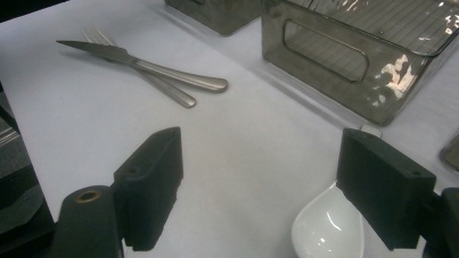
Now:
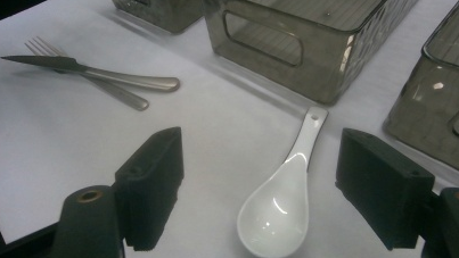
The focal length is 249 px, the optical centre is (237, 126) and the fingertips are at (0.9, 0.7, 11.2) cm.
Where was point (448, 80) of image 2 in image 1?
out of view
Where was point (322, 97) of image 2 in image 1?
[376, 116]
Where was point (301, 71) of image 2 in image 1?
[358, 87]
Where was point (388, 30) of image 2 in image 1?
[449, 55]
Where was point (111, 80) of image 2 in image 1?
[159, 74]
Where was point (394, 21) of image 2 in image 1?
[456, 47]
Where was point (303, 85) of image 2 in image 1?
[357, 102]
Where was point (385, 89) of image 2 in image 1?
[442, 116]
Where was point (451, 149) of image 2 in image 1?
out of view
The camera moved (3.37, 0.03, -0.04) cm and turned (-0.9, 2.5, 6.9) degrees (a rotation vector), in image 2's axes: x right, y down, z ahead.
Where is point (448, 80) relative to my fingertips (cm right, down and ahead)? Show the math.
In image 1: out of view, so can't triangulate
Depth by eye ≈ 13.7 cm
Right of the camera = (x − centre x) × depth ÷ focal length = (448 − 237) × 13.7 ÷ 249 = 11.6 cm
Down from the camera = (y − centre y) × depth ÷ focal length = (80 − 126) × 13.7 ÷ 249 = -2.5 cm
From the fingertips = (right, down, depth) − fingertips = (11.6, -2.5, 13.7) − (0.9, 0.7, 11.2) = (10.7, -3.2, 2.5) cm
Is that point where the fingertips would close? no
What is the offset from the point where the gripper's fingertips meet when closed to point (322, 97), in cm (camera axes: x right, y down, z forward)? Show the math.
In image 1: (376, 116)
Lens distortion: small
Corrected for the turn = (376, 116) rotated by (0.9, -2.5, -6.9) degrees = (360, 97)
Shift in x = 360 − 322 = 38 px
Pixels from centre = 360 − 237 = 123 px
Depth = (focal length × move right − pixels from centre × move ahead) ÷ shift = (249 × 3.37 − 123 × (-0.04)) ÷ 38 = (839.13 − (-4.92)) ÷ 38 = 844.05 ÷ 38 = 22.2 cm
Right of the camera = (x − centre x) × depth ÷ focal length = (322 − 237) × 22.2 ÷ 249 = 7.6 cm
Down from the camera = (y − centre y) × depth ÷ focal length = (97 − 126) × 22.2 ÷ 249 = -2.6 cm
From the fingertips = (right, down, depth) − fingertips = (7.6, -2.6, 22.2) − (0.9, 0.7, 11.2) = (6.7, -3.3, 11.0) cm
Is that point where the fingertips would close? no
